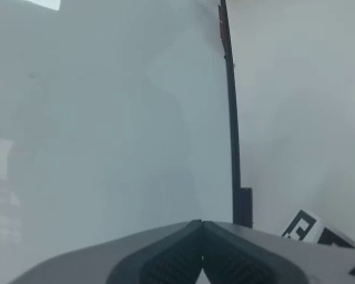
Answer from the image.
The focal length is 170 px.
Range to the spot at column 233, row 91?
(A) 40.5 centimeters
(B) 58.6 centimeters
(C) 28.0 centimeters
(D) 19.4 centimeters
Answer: (C)
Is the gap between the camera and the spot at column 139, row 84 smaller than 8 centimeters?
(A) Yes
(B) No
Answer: (B)
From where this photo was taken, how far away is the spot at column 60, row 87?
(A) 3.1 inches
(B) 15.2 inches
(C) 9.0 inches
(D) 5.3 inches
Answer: (D)
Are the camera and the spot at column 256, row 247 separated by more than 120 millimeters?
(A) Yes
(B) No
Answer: (B)
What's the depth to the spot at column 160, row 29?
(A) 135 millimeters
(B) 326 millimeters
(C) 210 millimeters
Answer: (C)
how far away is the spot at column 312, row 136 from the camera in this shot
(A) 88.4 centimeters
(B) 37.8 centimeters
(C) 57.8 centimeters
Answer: (C)
